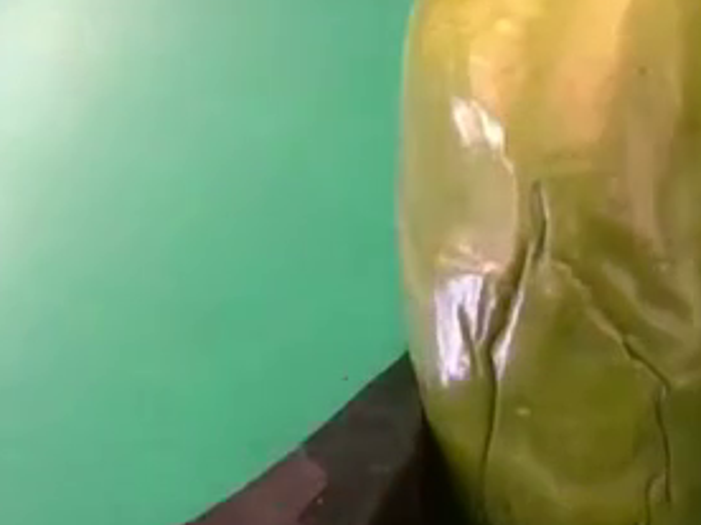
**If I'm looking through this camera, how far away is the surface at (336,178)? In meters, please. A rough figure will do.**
Depth: 0.32 meters.

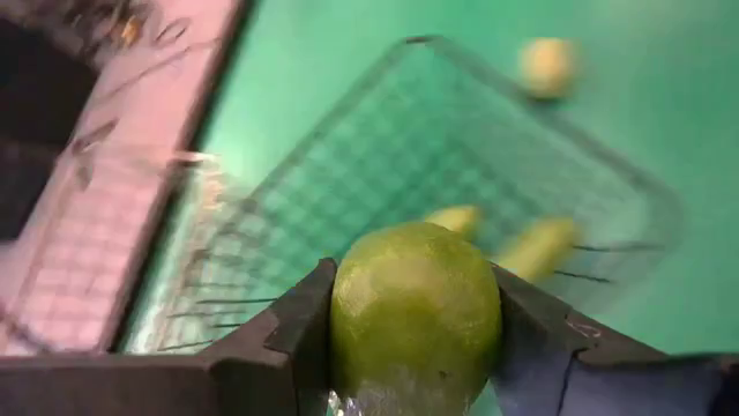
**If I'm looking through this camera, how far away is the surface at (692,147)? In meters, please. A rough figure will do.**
Depth: 0.31 meters.

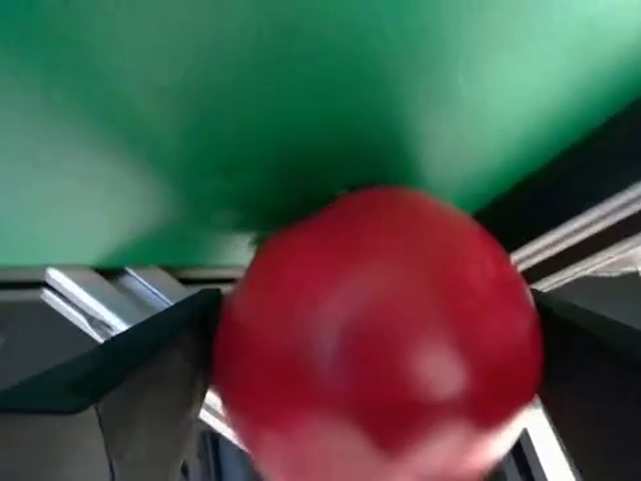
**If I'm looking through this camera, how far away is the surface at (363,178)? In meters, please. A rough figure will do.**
Depth: 0.10 meters.

